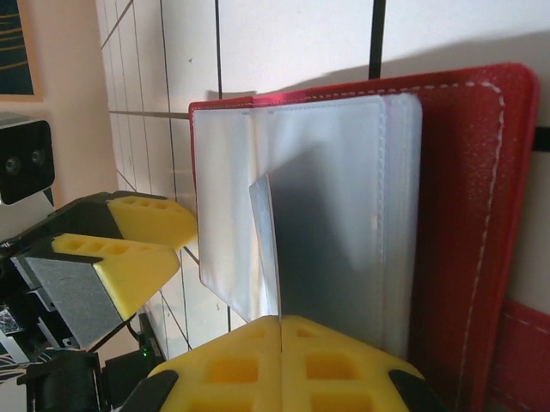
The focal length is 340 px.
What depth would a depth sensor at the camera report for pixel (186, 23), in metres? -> It's 0.192 m away.
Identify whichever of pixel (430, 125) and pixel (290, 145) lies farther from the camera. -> Farther: pixel (290, 145)
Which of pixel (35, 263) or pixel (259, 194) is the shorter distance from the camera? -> I'd say pixel (259, 194).
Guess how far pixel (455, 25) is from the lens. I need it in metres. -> Looks like 0.065 m.
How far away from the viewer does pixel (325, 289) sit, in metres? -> Its depth is about 0.095 m.
